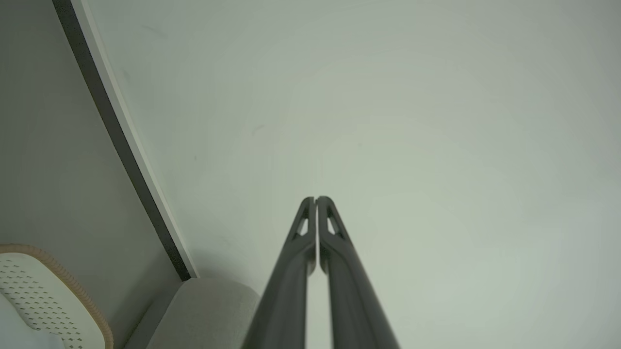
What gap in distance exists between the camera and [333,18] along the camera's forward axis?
436mm

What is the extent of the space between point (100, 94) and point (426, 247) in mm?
943

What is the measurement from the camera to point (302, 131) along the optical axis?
549mm

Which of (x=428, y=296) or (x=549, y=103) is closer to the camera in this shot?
(x=549, y=103)

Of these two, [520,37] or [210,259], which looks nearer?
[520,37]

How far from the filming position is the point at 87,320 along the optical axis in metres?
0.364

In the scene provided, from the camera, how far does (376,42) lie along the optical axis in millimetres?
456

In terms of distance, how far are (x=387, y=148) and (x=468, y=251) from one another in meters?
0.451

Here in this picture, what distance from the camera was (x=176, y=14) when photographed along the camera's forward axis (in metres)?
0.437

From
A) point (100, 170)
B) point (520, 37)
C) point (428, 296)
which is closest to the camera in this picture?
point (520, 37)

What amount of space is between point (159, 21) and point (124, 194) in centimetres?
42.1

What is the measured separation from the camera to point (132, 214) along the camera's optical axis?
62.0cm

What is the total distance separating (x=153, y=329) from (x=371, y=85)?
792mm

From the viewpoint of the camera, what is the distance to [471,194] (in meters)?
0.620

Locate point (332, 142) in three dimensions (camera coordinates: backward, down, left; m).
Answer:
(-0.562, -0.102, -0.052)

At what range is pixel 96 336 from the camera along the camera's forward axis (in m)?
0.378

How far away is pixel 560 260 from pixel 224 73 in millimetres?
1132

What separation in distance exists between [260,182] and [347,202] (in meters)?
0.239

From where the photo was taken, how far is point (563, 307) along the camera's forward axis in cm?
85.3

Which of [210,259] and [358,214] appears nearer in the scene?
[358,214]

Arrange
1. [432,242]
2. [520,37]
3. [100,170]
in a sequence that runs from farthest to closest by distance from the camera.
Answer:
[432,242], [100,170], [520,37]

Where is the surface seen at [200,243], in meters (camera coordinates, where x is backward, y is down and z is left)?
(-0.744, 0.185, 0.348)

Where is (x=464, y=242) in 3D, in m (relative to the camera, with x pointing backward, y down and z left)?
(-0.704, 0.174, -0.468)
